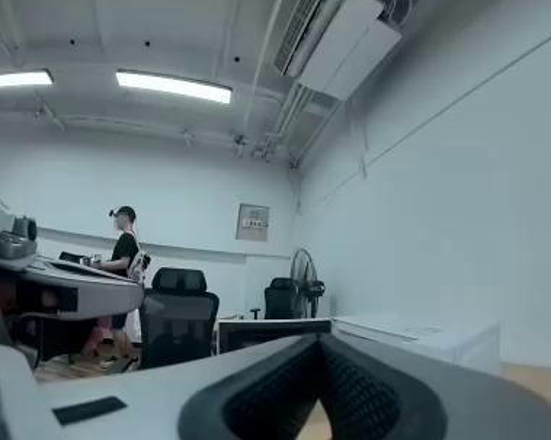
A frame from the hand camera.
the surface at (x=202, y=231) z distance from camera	3.1 meters
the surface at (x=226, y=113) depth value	2.9 meters
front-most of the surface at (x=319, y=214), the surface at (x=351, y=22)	The surface at (x=351, y=22)
